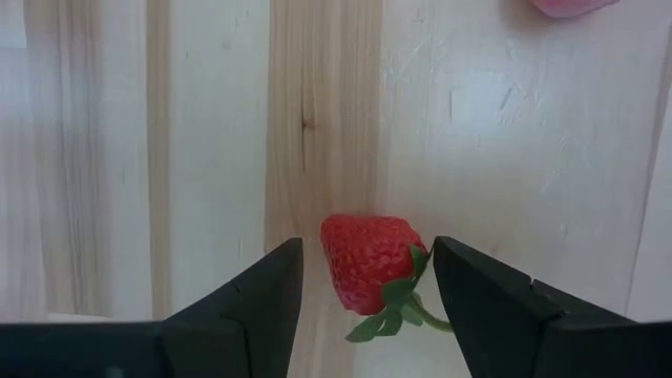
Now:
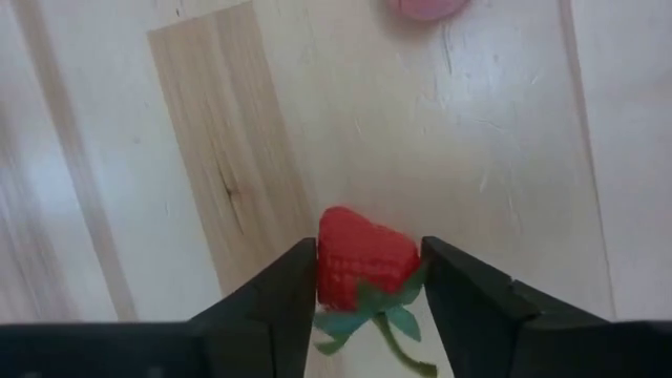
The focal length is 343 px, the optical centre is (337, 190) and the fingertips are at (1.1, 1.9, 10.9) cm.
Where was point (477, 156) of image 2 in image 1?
[548, 160]
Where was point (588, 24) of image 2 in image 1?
out of view
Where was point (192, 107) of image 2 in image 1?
[294, 30]
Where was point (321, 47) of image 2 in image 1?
[439, 12]
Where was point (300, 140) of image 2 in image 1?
[391, 95]
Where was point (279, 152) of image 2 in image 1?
[366, 101]
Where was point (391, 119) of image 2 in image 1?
[482, 102]
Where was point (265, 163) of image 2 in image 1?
[348, 107]
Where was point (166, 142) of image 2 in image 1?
[256, 57]
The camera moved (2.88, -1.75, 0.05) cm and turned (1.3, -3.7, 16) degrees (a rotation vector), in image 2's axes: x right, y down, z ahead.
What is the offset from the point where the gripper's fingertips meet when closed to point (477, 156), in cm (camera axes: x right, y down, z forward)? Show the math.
Match in image 1: (548, 160)
Lens distortion: small
Corrected for the turn = (548, 160) rotated by (-1.3, 3.7, -16) degrees = (562, 104)
Shift in x = 562 − 477 = 85 px
Pixels from centre = 562 − 337 = 225 px
Depth = (focal length × move right − pixels from centre × move ahead) / shift = (343 × 2.88 − 225 × 0.05) / 85 = (987.84 − 11.25) / 85 = 976.59 / 85 = 11.5 cm
Right of the camera = (x − centre x) × depth / focal length = (477 − 337) × 11.5 / 343 = 4.7 cm
Down from the camera = (y − centre y) × depth / focal length = (156 − 190) × 11.5 / 343 = -1.1 cm
Offset = (right, down, depth) − fingertips = (4.7, -1.1, 11.5) − (1.1, 1.9, 10.9) = (3.6, -3.0, 0.6) cm
Would the fingertips close on that exact spot? no
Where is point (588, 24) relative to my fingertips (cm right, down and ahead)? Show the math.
Match in image 1: out of view, so can't triangulate
Depth by eye ≈ 10.5 cm
Right of the camera ≈ 7.8 cm
Down from the camera ≈ -5.2 cm
Offset = (right, down, depth) − fingertips = (7.8, -5.2, 10.5) − (1.1, 1.9, 10.9) = (6.7, -7.1, -0.4) cm
Would the fingertips close on that exact spot? no
